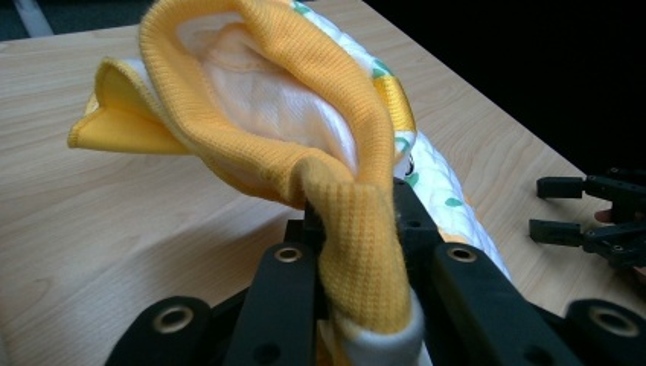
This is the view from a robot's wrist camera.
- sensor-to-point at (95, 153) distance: 0.25 meters
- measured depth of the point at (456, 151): 0.37 meters
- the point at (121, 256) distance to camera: 0.21 meters
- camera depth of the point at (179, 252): 0.22 meters
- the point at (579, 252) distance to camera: 0.33 meters
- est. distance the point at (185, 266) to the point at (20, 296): 0.09 meters
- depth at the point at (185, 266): 0.22 meters
